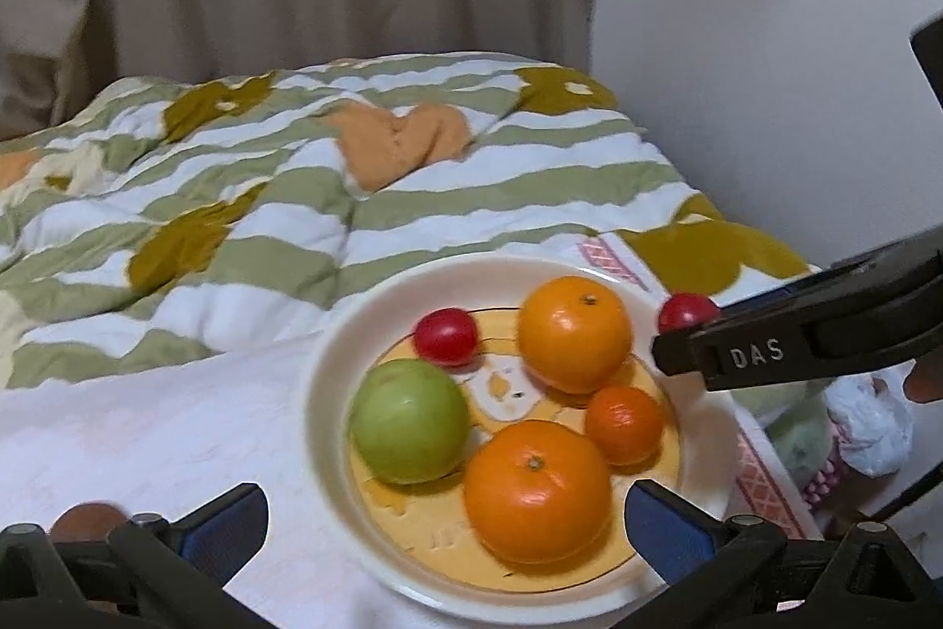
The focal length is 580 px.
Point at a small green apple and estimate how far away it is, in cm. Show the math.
Pixel: (409, 420)
Edge pixels: (409, 359), (409, 484)
Size in the image = 484 - 359 = 125 px
True size ~ 5.2 cm
Distance from the camera = focal length * true size / size in the image = 580 * 5.2 / 125 = 24.1 cm
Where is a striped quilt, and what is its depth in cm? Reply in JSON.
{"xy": [179, 223], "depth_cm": 67.5}
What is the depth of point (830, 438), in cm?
56.8
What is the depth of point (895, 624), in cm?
5.3
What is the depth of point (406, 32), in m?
1.194
